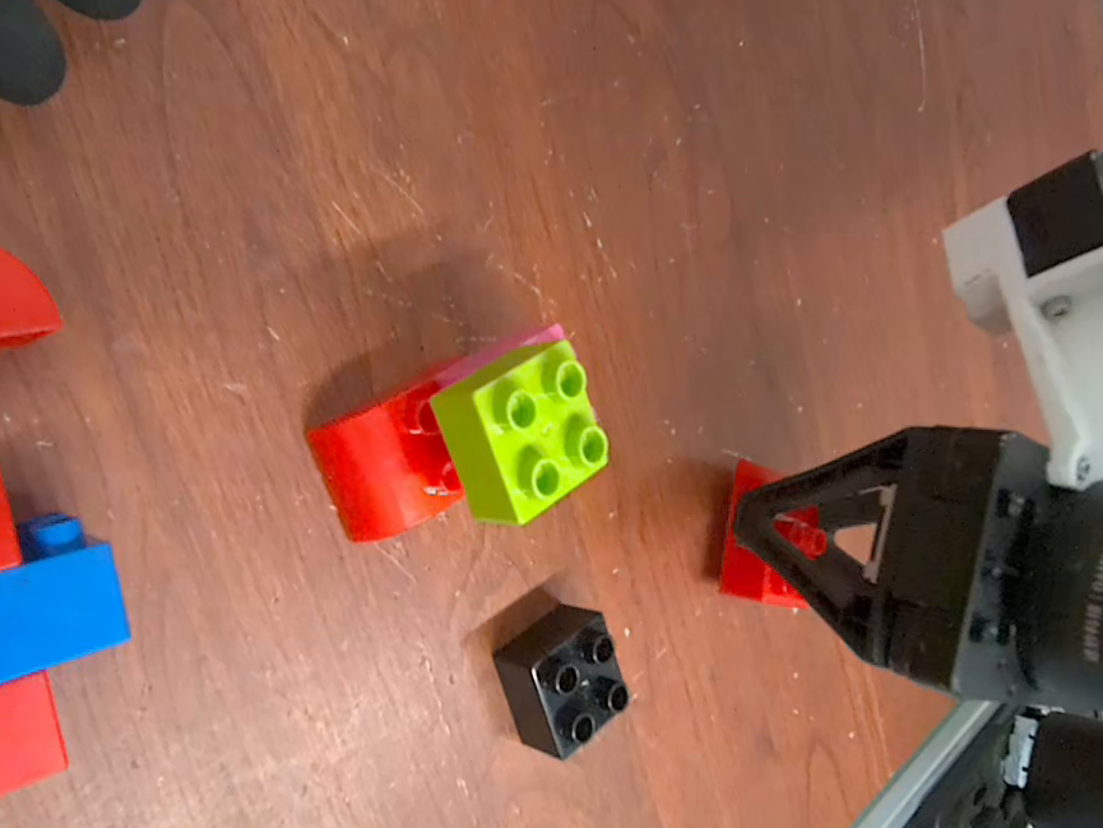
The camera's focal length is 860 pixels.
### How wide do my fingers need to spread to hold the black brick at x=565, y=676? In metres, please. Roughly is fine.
0.04 metres

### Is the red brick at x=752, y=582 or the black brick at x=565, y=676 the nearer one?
the black brick

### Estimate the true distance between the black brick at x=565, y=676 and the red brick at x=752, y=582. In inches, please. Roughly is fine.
4 inches

